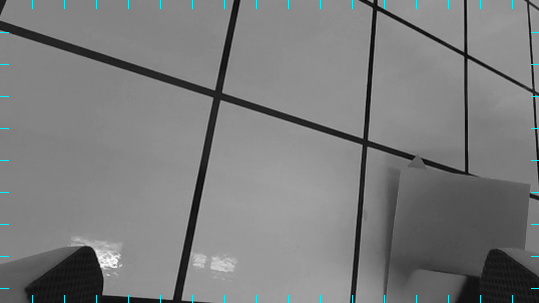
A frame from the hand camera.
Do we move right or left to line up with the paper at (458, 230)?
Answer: right
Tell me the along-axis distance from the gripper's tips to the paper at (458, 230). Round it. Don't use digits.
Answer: five inches
